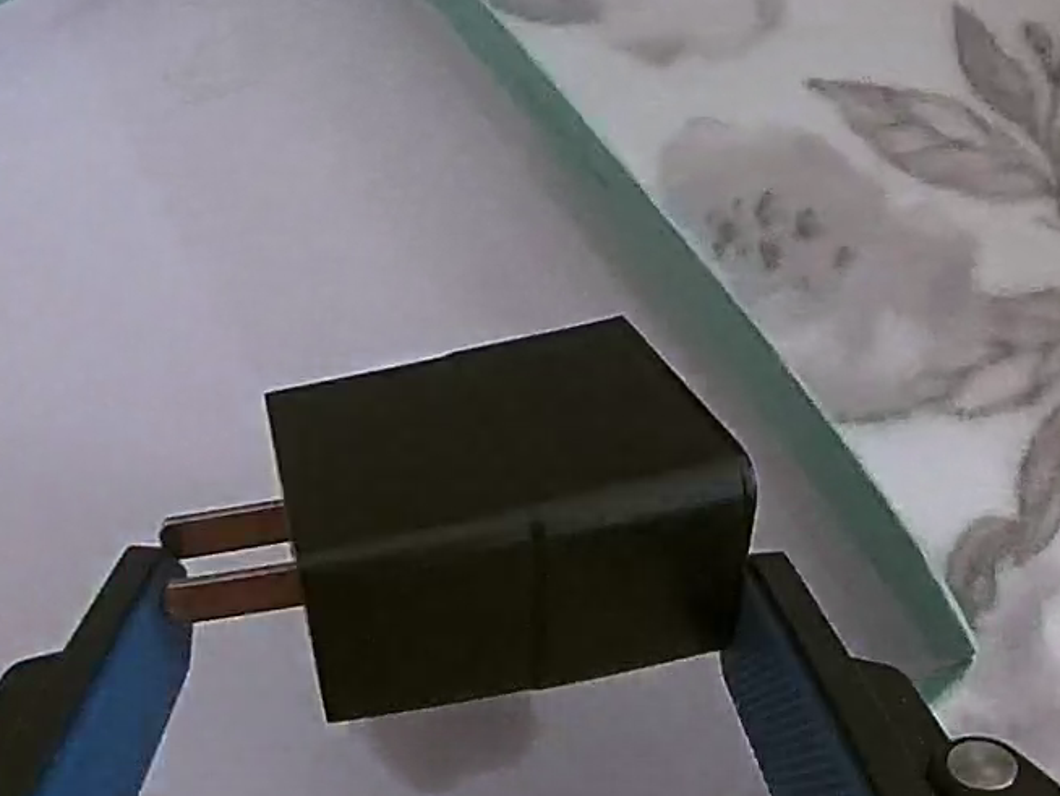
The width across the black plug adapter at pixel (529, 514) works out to 0.05 m.
